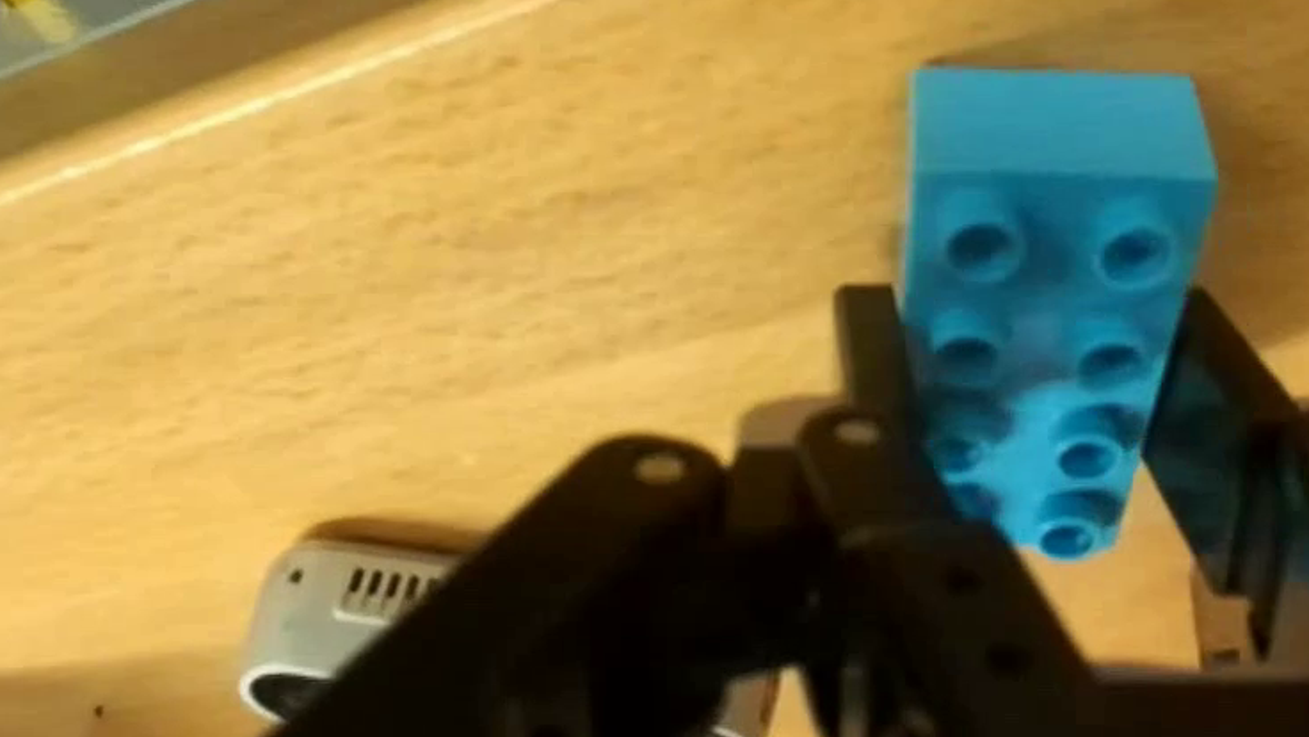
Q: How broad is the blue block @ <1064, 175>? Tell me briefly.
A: To grasp the blue block @ <1064, 175>, the gripper must open about 3.1 cm.
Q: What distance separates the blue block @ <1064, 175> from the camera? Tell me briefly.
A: The distance from the camera to the blue block @ <1064, 175> is 13.4 cm.
